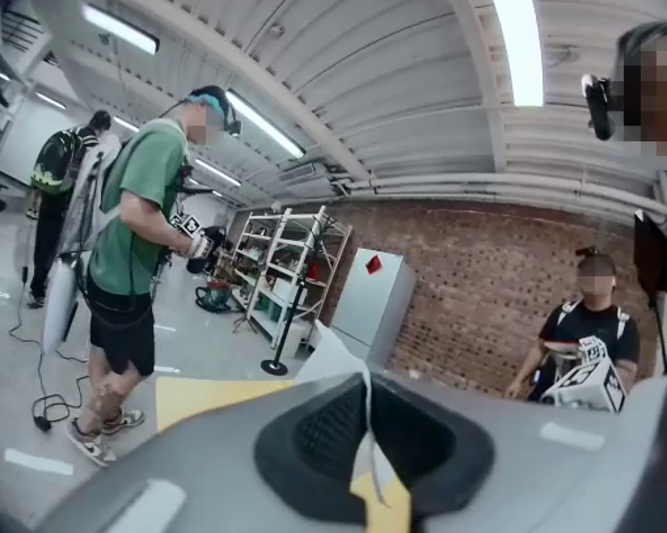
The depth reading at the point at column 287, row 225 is 4.0 m.
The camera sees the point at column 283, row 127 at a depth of 2.6 m.
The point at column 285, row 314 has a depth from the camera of 2.5 m.
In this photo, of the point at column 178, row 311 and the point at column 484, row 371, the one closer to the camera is the point at column 484, row 371.
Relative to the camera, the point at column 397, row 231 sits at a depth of 2.5 m.
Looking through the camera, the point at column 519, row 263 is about 1.4 m away.
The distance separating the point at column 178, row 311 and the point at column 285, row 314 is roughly 1.5 m.
